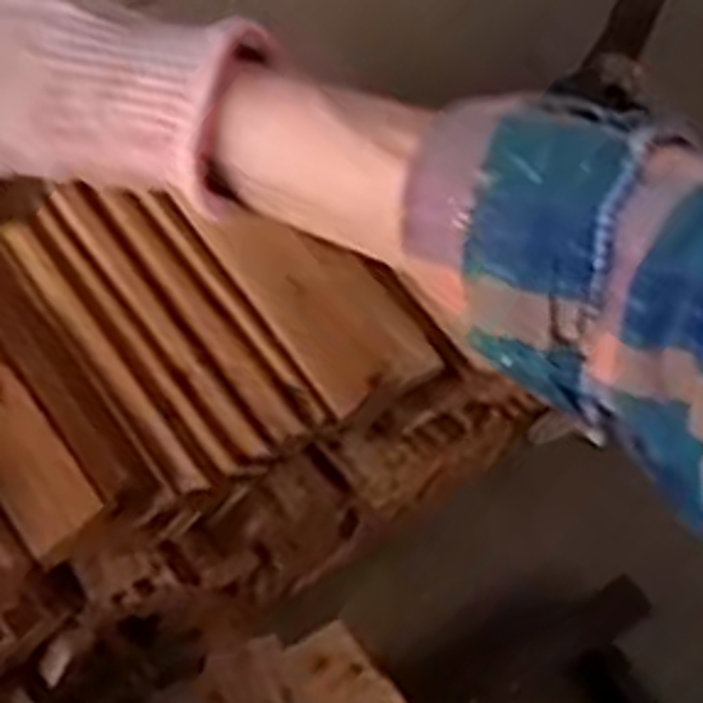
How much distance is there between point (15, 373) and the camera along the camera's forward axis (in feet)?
3.976

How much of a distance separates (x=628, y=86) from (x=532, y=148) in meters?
2.058

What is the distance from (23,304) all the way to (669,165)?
94.6 centimetres

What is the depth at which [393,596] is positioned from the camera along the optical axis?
5.991 ft

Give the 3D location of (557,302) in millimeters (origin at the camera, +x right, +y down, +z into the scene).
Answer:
(56, -13, 393)

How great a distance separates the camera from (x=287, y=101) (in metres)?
0.413

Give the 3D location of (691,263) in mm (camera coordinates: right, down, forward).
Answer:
(87, -22, 372)

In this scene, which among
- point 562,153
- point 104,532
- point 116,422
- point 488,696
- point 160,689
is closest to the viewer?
point 562,153

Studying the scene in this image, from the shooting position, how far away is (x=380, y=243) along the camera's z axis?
1.403 ft

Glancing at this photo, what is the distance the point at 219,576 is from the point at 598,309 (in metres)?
1.128

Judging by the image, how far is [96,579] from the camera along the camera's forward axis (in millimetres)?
1344

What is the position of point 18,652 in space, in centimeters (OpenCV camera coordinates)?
(-32.3, 29.2, 130.5)

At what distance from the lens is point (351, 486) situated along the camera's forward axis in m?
1.486

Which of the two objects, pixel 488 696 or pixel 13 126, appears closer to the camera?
pixel 13 126

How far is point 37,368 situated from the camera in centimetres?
122.3

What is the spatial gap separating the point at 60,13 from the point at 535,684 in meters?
1.545

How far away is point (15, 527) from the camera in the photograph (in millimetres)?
1136

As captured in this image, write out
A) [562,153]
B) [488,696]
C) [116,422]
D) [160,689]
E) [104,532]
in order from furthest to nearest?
1. [488,696]
2. [160,689]
3. [104,532]
4. [116,422]
5. [562,153]

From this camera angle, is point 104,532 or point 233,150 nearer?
point 233,150

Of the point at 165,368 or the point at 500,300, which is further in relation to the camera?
the point at 165,368

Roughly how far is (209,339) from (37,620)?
323mm

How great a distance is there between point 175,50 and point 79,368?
0.849m

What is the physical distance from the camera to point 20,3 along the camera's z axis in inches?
16.80
